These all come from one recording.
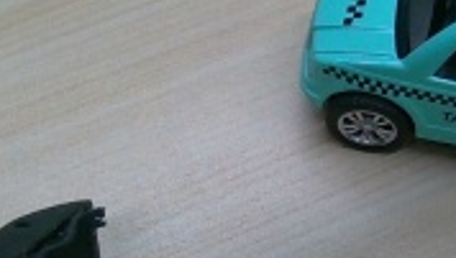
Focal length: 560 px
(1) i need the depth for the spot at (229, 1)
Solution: 0.138 m
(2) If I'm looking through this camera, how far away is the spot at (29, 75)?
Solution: 0.134 m
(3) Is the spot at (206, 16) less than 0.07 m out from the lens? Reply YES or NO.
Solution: NO
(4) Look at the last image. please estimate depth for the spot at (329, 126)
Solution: 0.109 m
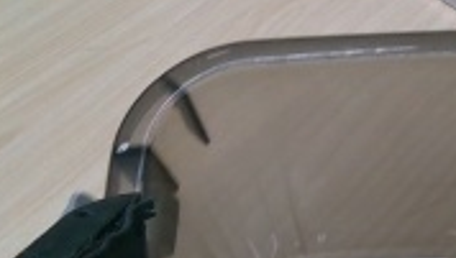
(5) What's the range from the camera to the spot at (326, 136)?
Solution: 0.179 m
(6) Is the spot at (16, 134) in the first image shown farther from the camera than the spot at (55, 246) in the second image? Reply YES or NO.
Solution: YES
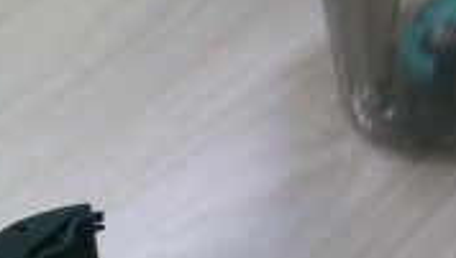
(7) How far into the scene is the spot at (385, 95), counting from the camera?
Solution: 0.218 m
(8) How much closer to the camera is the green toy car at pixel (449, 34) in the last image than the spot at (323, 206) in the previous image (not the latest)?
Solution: 0.034 m
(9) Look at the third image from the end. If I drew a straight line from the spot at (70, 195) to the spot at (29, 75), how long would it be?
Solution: 0.033 m
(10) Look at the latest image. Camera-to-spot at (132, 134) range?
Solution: 0.233 m
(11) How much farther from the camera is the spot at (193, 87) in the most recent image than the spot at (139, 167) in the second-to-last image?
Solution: 0.096 m
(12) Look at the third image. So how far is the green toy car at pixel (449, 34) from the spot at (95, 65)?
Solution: 0.149 m
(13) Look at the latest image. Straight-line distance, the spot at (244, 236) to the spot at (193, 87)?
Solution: 0.071 m
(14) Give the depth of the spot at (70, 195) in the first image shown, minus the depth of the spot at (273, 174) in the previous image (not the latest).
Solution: -0.080 m
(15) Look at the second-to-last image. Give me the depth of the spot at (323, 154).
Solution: 0.188 m
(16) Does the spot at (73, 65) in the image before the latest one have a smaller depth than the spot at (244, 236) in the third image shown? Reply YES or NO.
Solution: NO
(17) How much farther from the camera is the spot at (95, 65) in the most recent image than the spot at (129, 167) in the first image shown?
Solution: 0.138 m
